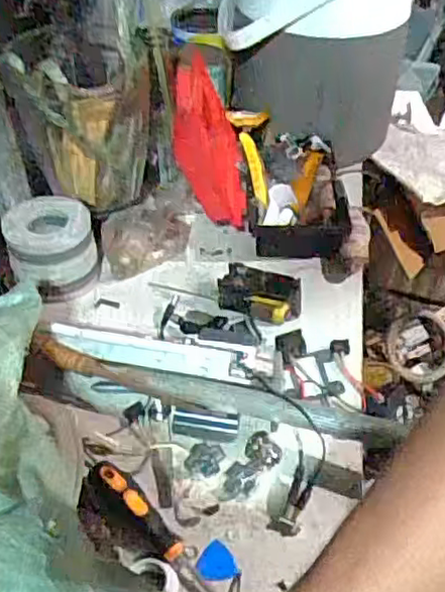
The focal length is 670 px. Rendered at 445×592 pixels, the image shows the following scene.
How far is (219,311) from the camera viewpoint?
0.757 m

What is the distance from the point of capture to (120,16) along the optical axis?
0.749 m

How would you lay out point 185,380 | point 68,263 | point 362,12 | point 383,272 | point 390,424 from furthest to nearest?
1. point 383,272
2. point 362,12
3. point 68,263
4. point 185,380
5. point 390,424

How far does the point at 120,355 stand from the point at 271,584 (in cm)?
25.6

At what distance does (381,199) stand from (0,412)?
89.8cm

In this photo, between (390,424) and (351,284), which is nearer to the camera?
(390,424)

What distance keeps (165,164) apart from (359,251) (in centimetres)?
26.0

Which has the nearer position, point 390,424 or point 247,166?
point 390,424

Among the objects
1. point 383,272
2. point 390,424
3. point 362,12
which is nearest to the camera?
point 390,424

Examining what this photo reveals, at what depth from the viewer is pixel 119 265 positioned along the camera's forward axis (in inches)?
31.28

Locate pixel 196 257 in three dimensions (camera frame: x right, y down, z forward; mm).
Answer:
(-32, -47, 838)

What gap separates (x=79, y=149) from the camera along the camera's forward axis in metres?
0.768

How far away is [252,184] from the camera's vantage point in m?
0.853

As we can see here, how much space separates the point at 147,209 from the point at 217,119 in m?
0.159

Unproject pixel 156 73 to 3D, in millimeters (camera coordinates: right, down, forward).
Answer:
(-75, -258, 800)

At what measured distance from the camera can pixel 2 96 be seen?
71.7cm

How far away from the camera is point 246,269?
77.0cm

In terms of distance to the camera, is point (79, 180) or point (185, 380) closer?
point (185, 380)

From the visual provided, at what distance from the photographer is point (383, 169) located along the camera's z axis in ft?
3.945

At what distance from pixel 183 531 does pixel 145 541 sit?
33mm

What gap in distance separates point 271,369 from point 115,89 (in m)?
0.349

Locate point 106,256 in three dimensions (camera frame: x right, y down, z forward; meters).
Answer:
(-0.134, -0.045, 0.796)

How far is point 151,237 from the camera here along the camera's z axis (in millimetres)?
823
